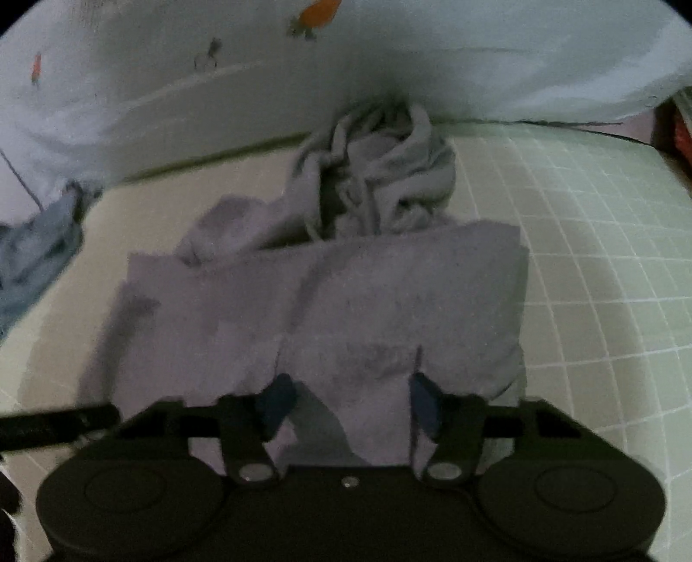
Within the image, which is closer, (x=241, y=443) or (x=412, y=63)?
(x=241, y=443)

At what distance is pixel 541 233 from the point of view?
0.259 metres

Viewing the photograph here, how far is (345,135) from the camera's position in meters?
0.350

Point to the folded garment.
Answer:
(346, 311)

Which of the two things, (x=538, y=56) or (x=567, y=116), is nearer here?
(x=538, y=56)

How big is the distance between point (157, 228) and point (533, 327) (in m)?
0.424

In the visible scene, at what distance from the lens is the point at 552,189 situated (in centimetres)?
29.9

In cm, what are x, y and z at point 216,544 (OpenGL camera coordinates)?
(-2.1, -3.7, -3.6)

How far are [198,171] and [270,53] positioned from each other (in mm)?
242

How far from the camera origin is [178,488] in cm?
4.6

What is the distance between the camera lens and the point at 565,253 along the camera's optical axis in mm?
241

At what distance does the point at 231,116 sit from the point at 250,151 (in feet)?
0.253

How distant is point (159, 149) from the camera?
1.257ft

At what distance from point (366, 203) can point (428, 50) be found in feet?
0.648

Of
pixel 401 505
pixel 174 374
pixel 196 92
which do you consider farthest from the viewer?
pixel 196 92

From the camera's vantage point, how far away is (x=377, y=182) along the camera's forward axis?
0.266m

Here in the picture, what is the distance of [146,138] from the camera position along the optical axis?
0.361 metres

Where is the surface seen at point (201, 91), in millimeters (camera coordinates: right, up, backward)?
(-183, 253, -297)
